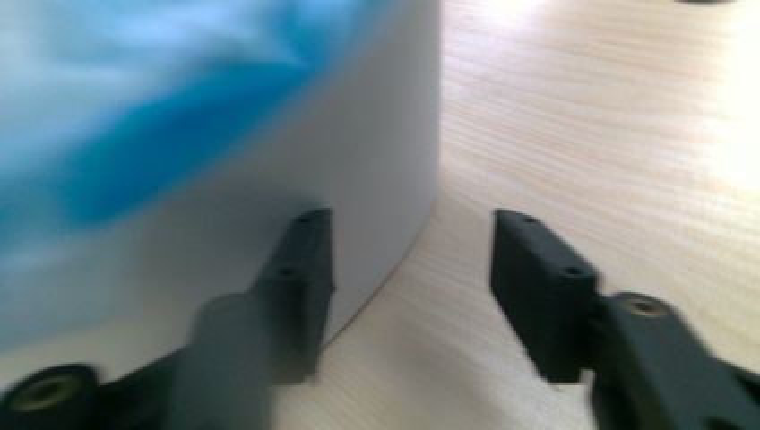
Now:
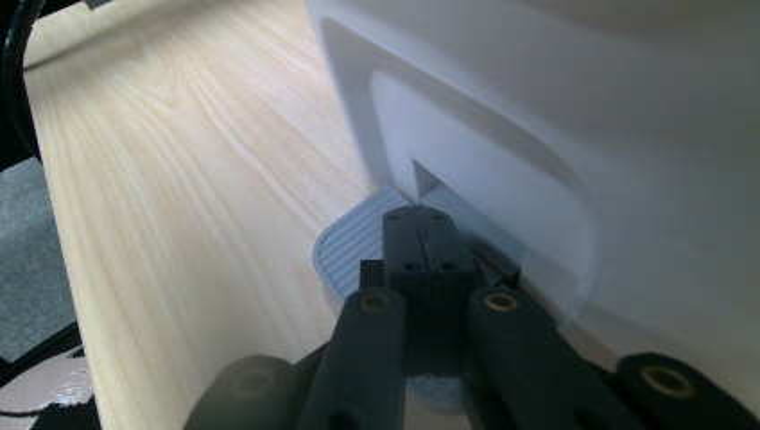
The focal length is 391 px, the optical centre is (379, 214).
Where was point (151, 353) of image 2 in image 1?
out of view
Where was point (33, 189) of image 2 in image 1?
out of view
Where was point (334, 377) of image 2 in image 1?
on the gripper
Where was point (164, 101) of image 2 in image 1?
out of view
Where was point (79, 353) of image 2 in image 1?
out of view
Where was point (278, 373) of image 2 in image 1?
on the gripper
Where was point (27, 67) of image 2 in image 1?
out of view
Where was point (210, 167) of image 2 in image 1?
out of view
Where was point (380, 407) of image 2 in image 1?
on the gripper
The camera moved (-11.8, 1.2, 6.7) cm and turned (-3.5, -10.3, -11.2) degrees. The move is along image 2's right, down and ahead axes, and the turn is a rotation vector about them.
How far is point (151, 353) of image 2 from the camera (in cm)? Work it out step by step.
In image 1: out of view, so can't triangulate
Estimated depth ≈ 12.7 cm
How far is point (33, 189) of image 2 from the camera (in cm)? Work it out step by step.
In image 1: out of view, so can't triangulate
Estimated depth ≈ 145.1 cm
